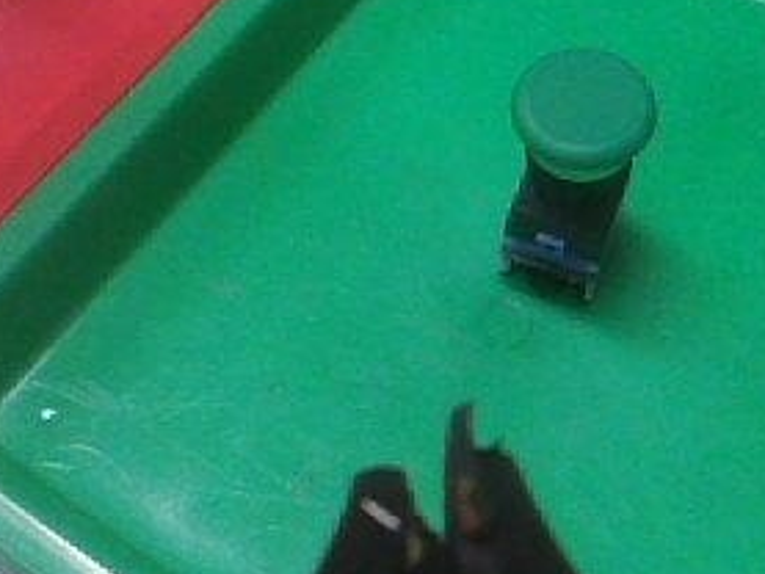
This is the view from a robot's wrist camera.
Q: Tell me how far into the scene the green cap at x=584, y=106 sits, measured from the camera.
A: About 352mm
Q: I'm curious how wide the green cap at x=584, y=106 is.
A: About 36mm
